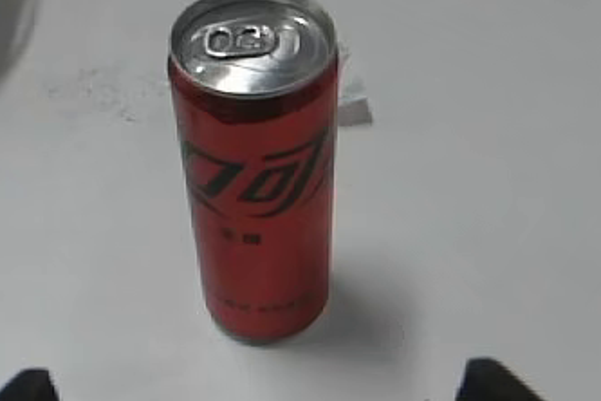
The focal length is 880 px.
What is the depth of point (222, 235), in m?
0.324
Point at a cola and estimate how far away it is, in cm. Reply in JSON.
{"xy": [251, 165], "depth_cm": 28.9}
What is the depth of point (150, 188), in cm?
43.9
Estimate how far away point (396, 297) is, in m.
0.394
